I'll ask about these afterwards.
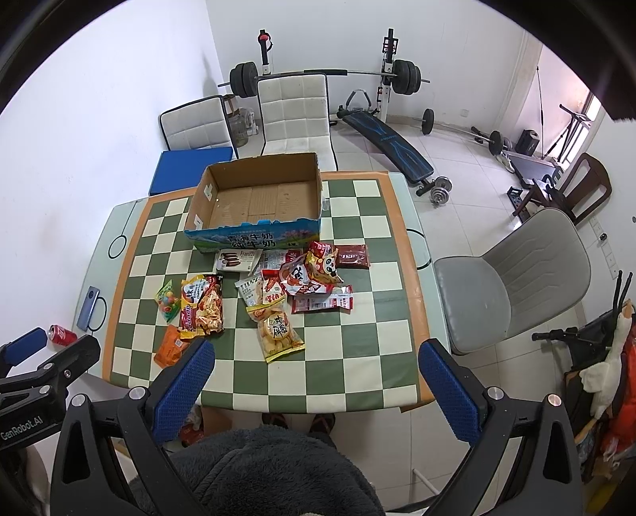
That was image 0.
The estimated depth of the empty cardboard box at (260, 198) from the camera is 28 inches.
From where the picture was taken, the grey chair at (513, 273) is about 32 inches away.
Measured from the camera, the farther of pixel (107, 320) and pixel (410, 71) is pixel (410, 71).
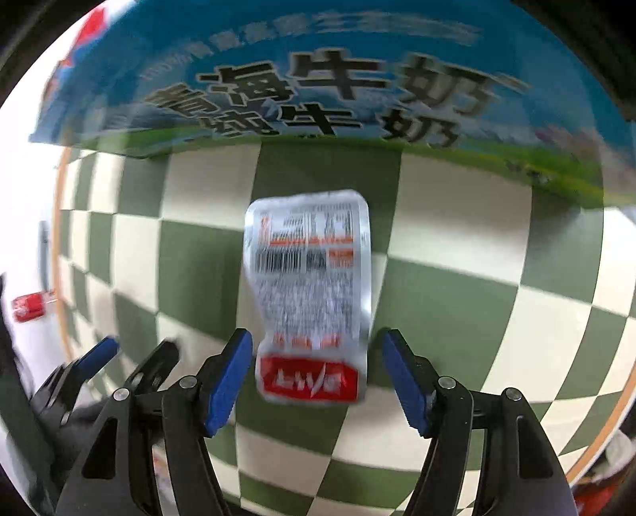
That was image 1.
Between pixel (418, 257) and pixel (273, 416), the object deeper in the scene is pixel (273, 416).
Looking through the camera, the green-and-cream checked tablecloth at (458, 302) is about 5 inches away.
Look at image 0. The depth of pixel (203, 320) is 20 inches.
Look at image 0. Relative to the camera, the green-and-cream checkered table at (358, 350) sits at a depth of 19 inches.
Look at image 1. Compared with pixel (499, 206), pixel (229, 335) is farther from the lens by 2 inches.
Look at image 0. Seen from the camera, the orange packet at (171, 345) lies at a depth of 19 inches.
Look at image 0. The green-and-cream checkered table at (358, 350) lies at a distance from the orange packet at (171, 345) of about 17 inches.
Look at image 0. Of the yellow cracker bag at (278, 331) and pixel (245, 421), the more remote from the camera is pixel (245, 421).
